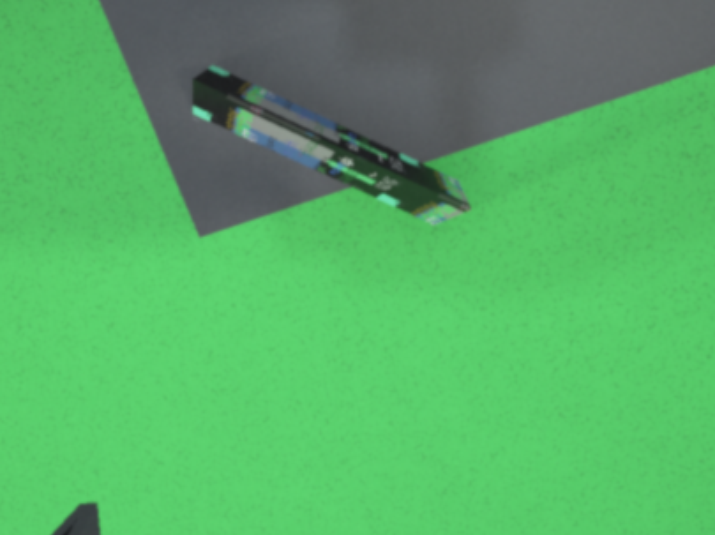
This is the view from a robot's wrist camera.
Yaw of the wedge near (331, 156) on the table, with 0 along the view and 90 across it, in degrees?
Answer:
around 64 deg
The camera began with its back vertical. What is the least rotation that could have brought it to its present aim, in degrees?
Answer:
around 69 deg
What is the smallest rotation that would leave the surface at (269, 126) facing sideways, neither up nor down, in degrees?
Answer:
around 27 deg
